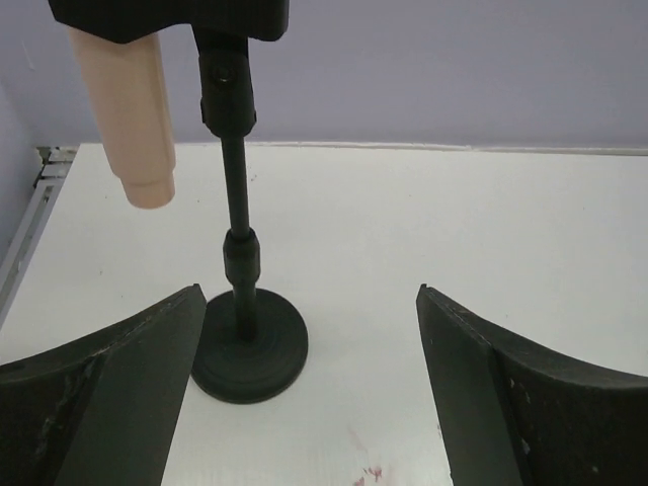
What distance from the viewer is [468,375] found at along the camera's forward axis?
0.099 meters

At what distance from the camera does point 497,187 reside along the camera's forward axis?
568 millimetres

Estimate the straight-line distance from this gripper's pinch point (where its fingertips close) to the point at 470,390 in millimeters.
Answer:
69

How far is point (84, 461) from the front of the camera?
78mm

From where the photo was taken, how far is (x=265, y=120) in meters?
0.552

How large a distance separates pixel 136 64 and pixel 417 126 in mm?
503

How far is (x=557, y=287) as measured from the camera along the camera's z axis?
18.06 inches

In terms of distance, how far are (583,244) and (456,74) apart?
283mm

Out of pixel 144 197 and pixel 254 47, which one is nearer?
pixel 144 197

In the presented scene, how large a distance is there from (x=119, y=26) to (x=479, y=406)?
0.170m

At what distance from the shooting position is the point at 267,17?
0.147 m

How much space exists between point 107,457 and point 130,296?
1.086 ft

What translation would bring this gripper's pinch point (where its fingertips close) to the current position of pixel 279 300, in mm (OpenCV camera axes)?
(-39, 32, 239)

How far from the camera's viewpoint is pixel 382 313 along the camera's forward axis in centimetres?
40.7

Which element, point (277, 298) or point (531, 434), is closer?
point (531, 434)

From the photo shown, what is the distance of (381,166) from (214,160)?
0.761 ft

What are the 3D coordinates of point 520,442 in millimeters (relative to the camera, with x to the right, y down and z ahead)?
(36, 36, 72)

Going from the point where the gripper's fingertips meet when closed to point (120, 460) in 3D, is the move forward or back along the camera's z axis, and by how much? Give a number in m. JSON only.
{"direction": "back", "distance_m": 0.057}

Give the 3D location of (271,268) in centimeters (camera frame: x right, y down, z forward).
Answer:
(-5.9, 2.3, 42.7)

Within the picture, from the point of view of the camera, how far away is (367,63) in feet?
1.673

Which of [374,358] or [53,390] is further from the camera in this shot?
[374,358]

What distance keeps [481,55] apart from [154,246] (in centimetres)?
48.0

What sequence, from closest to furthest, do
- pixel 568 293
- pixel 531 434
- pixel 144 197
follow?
pixel 531 434 → pixel 144 197 → pixel 568 293

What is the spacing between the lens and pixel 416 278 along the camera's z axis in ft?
1.449

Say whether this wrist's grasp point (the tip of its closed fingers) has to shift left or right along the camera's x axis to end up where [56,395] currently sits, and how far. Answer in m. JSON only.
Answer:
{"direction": "left", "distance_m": 0.042}

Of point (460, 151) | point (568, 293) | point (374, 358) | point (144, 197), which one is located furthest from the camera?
point (460, 151)

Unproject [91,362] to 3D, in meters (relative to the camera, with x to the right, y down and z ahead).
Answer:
(-0.049, 0.024, 0.082)
